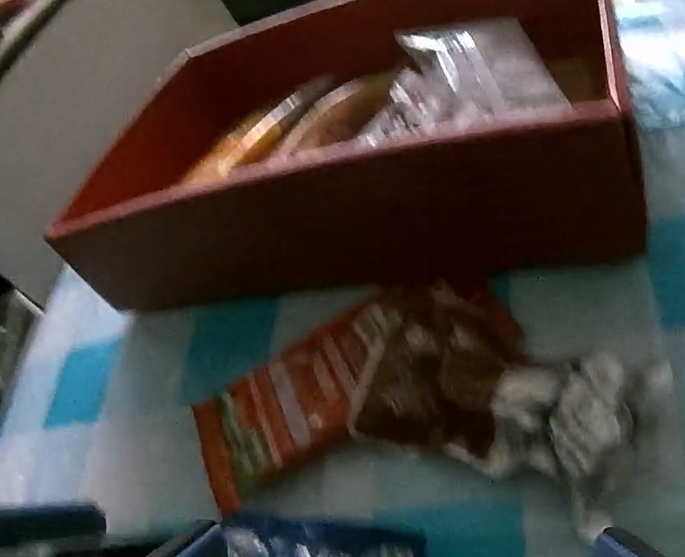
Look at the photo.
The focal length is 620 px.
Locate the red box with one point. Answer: (381, 205)
